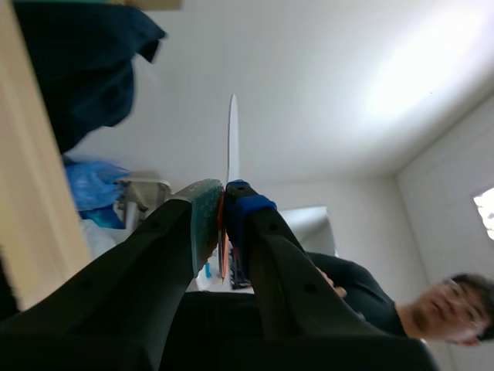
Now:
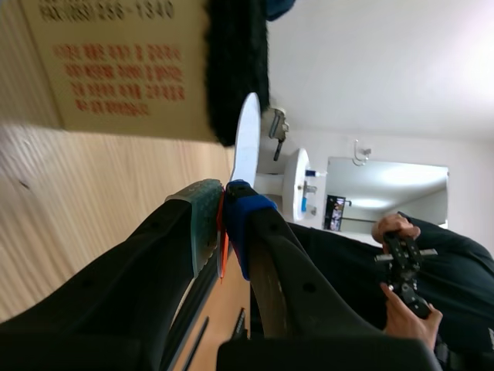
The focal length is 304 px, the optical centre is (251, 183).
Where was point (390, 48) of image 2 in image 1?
[249, 118]
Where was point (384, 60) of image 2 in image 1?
[247, 128]
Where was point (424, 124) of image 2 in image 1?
[296, 173]
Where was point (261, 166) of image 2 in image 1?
hidden
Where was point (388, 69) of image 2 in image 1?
[253, 134]
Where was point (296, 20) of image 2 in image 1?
[157, 103]
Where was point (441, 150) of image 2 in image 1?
[316, 192]
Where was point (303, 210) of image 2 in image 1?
[208, 276]
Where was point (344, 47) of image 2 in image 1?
[209, 121]
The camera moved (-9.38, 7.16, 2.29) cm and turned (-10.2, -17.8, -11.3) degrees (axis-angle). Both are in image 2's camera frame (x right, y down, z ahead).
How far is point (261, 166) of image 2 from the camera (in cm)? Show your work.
Match in image 1: hidden, so can't triangulate
Depth by eye: about 249.8 cm
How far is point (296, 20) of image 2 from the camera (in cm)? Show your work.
Match in image 1: (157, 103)
Lens distortion: small
Without the rotation = (157, 103) rotated by (10.2, 17.8, 11.3) degrees = (274, 38)
Disparity in x = 274 - 296 = -22 px
Pixels from centre = 274 - 251 = 23 px
Depth = (focal length * move right - pixels from centre * move ahead) / disparity = (304 * (-9.38) - 23 * 2.29) / (-22) = (-2851.52 - 52.67) / (-22) = -2904.19 / (-22) = 132.0 cm
